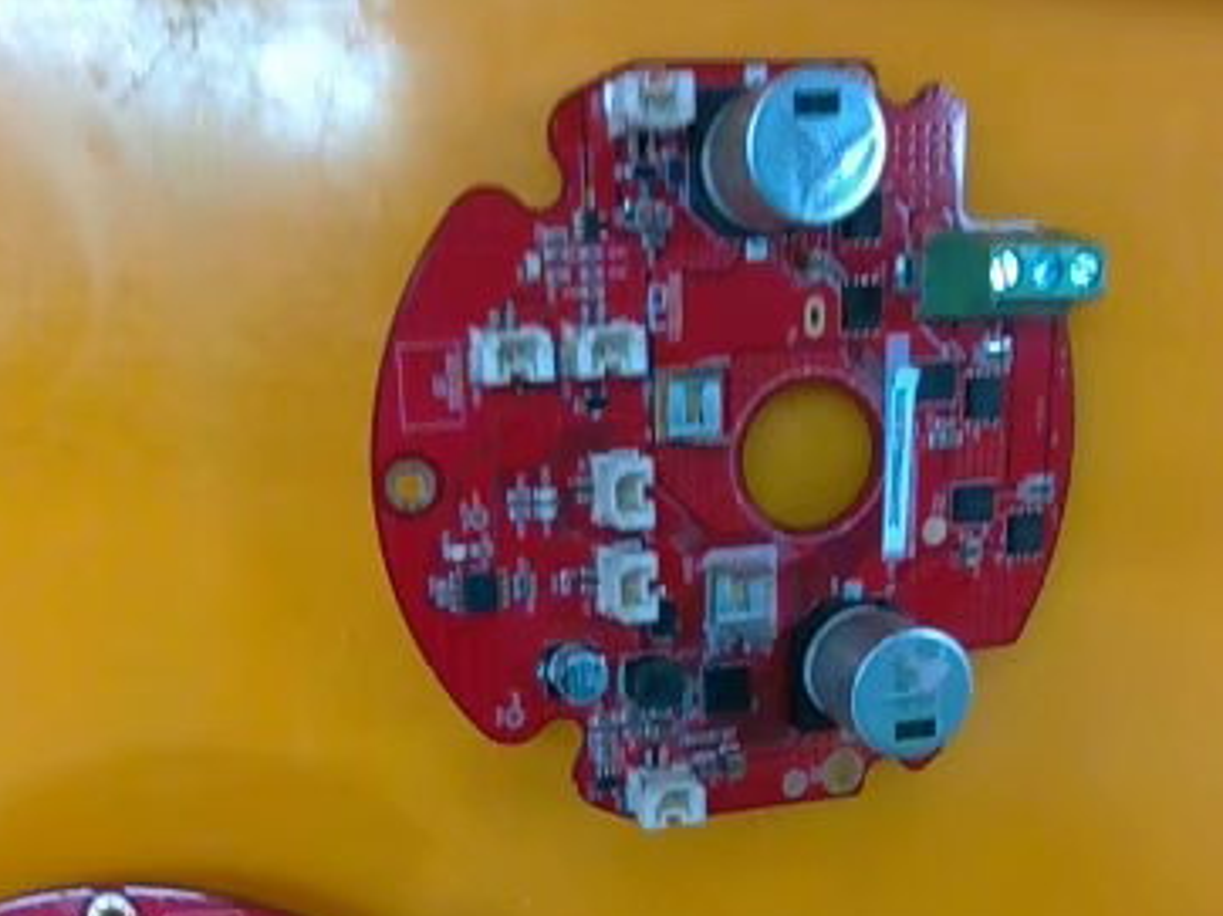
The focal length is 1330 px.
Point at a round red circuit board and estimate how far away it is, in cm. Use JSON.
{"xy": [559, 447], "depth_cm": 15.7}
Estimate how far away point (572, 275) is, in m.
0.153
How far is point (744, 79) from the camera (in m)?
0.151
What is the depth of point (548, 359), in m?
0.147
